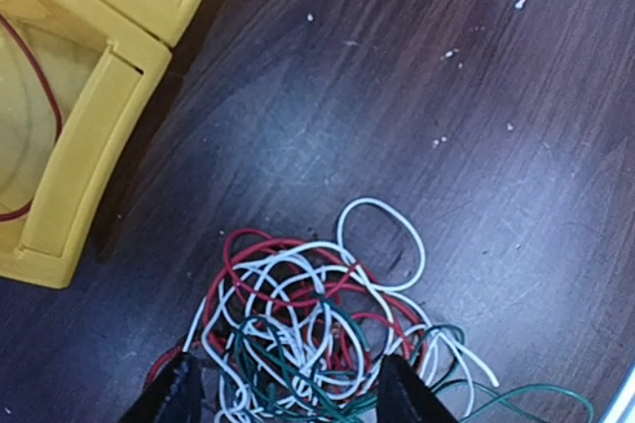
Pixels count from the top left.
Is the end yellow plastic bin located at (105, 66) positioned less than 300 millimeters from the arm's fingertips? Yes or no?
Yes
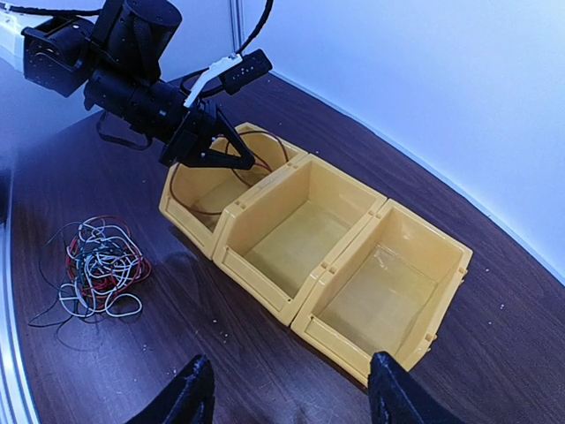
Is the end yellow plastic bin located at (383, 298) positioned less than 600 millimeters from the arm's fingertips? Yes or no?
Yes
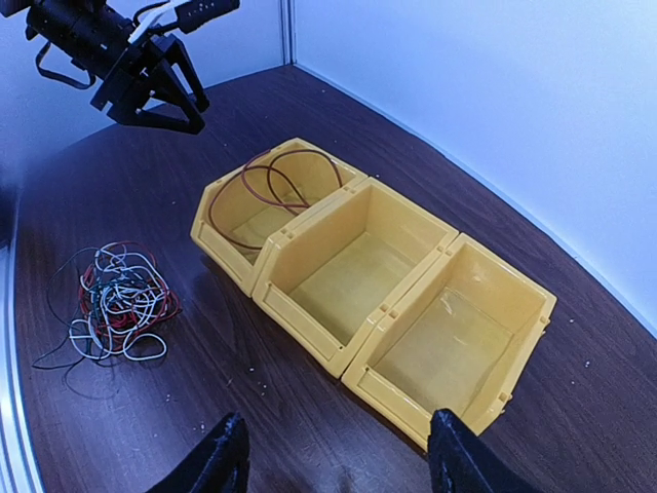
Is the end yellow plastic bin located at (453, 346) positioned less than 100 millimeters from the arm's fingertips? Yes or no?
No
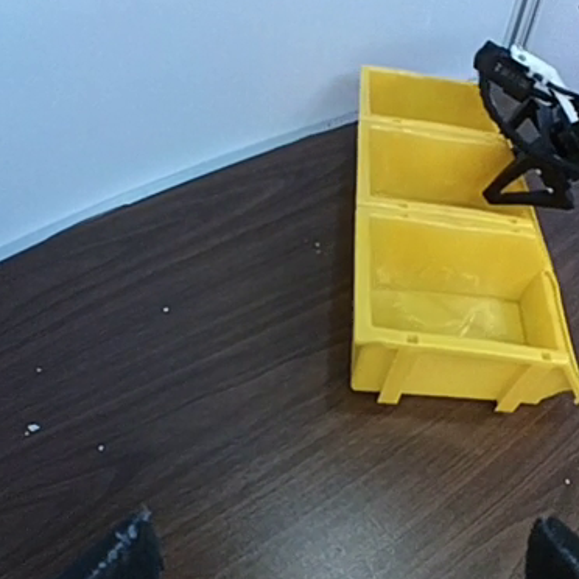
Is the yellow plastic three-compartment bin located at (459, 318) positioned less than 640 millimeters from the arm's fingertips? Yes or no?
Yes
